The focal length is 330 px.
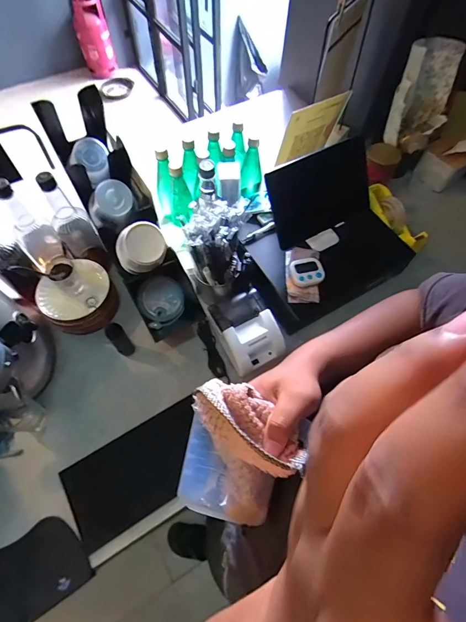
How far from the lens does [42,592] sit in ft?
1.76

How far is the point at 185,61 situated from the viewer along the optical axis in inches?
79.65

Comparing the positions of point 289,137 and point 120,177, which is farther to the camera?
point 289,137

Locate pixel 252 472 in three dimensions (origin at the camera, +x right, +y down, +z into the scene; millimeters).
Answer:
(17, 144, 298)

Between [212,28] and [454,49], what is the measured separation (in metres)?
1.75

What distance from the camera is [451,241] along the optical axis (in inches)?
39.69

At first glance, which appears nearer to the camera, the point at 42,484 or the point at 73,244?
the point at 42,484

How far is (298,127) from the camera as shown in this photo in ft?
2.30

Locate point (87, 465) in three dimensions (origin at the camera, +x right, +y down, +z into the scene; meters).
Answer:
(-0.278, 0.296, 0.638)

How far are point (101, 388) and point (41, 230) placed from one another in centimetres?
37.3

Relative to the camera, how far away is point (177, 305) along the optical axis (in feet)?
2.13

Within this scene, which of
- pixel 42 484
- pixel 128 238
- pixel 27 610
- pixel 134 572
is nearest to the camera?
pixel 128 238

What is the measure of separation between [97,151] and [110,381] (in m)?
0.45

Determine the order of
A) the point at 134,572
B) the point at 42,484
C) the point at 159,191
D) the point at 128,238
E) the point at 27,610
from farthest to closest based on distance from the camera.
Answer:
the point at 134,572 → the point at 159,191 → the point at 42,484 → the point at 27,610 → the point at 128,238

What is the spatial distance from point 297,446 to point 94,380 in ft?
1.78

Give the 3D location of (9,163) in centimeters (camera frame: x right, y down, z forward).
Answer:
(-74.8, -49.2, 111.6)

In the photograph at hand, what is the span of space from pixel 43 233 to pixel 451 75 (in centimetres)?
107.0

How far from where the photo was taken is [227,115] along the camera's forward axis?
1.22 meters

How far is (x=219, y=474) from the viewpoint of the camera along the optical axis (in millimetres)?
301

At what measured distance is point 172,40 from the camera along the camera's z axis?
1.99 meters

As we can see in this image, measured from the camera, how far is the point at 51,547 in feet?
1.84

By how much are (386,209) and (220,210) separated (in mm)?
457

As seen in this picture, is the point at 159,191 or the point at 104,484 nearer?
the point at 104,484
